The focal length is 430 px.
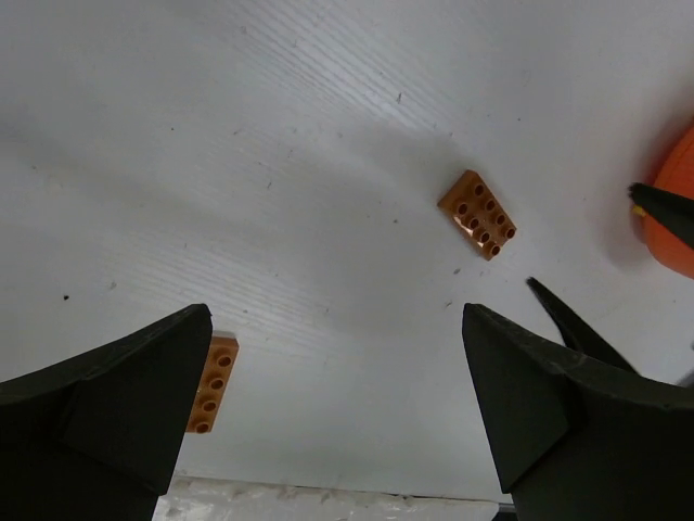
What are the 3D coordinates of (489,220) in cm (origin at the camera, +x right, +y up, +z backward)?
(9.6, 3.1, -29.0)

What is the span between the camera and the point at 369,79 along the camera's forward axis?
227 millimetres

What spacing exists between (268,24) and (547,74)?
18.5cm

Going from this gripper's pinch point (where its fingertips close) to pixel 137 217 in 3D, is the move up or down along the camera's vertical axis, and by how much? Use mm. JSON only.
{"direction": "up", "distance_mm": 40}

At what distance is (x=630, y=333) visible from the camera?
0.456m

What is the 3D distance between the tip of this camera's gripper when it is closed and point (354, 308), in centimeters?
13.5

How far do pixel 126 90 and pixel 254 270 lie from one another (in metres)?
0.108

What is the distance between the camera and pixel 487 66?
0.254 m

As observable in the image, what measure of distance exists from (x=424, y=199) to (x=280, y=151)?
10.0cm

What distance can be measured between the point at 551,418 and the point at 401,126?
196mm

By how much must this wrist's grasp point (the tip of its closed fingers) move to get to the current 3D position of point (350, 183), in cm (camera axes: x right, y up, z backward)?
(0.6, 6.4, -9.7)

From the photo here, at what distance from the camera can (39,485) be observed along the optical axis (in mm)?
70

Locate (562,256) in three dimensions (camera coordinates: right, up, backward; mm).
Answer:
(179, 8, -355)

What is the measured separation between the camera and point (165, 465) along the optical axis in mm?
115

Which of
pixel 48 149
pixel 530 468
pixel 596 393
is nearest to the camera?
pixel 596 393

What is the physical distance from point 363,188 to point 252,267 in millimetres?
80

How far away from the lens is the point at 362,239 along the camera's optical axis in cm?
26.5

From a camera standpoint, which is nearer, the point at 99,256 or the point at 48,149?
the point at 48,149

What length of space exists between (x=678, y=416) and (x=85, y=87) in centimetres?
21.9

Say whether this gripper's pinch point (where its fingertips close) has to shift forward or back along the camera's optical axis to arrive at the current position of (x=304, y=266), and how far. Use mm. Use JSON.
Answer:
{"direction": "forward", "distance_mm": 106}

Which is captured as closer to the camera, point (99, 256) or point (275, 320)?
point (99, 256)

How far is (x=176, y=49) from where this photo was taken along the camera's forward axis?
0.185 m

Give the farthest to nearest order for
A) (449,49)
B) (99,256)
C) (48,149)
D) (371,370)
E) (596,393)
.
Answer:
(371,370) → (449,49) → (99,256) → (48,149) → (596,393)

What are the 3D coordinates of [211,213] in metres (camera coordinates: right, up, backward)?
(-0.072, 0.028, -0.220)

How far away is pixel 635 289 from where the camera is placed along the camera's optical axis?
0.425m

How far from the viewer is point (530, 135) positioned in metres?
0.289
